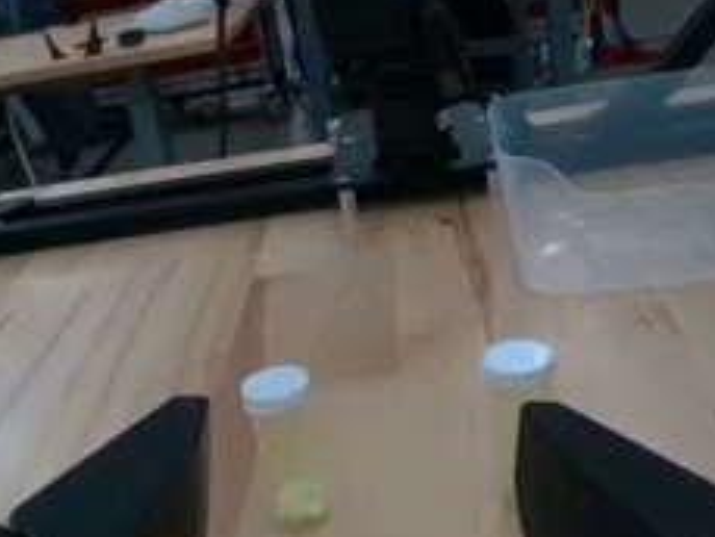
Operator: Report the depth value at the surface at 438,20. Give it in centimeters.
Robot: ~72.9 centimeters
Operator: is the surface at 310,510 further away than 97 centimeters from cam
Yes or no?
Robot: No
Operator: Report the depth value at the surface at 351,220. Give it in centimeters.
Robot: ~72.5 centimeters
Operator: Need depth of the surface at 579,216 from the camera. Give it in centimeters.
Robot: ~55.3 centimeters
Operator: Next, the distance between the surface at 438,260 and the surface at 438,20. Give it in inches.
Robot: ~7.8 inches
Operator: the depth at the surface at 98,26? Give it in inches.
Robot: ~97.0 inches
